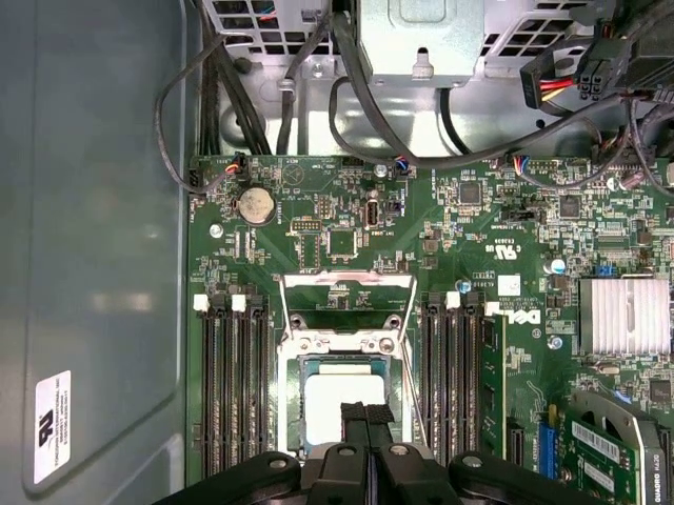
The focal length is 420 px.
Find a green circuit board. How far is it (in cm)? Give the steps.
Pixel: (471, 225)
Edge pixels: (430, 170), (430, 440)
Apparent span = 440 − 170 = 270 px
Actual span ≈ 15.4 cm
Distance from the camera = focal length × actual span / apparent span = 420 × 15.4 / 270 = 24.0 cm
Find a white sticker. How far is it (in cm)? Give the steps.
Pixel: (53, 391)
Edge pixels: (52, 377), (52, 472)
Apparent span = 472 − 377 = 95 px
Actual span ≈ 3.0 cm
Distance from the camera = focal length × actual span / apparent span = 420 × 3.0 / 95 = 13.3 cm
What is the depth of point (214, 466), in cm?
23.4
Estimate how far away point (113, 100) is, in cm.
16.3
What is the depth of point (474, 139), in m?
0.255
